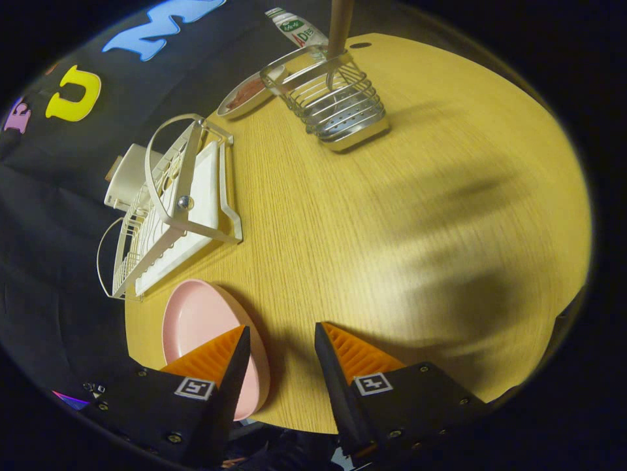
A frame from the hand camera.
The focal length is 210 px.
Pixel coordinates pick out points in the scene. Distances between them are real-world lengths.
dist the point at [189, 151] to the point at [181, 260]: 16.7cm
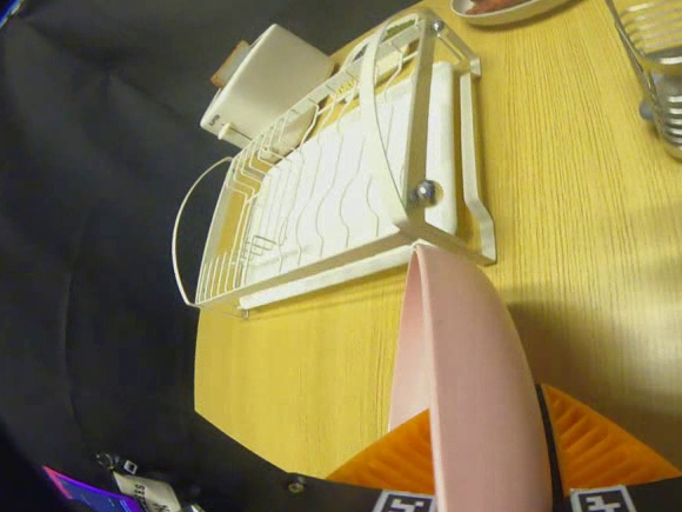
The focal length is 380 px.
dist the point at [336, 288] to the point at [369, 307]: 5.9cm
